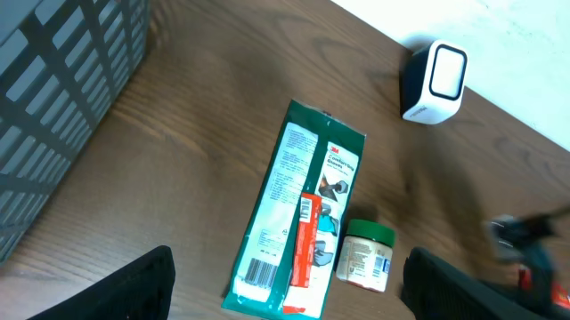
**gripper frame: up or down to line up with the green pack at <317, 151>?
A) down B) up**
A

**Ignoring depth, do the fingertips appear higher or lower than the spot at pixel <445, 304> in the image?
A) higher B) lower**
A

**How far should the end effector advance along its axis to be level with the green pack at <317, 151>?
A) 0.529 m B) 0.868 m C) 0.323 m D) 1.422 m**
C

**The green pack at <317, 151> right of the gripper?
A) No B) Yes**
B

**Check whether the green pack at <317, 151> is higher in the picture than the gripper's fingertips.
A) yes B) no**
A

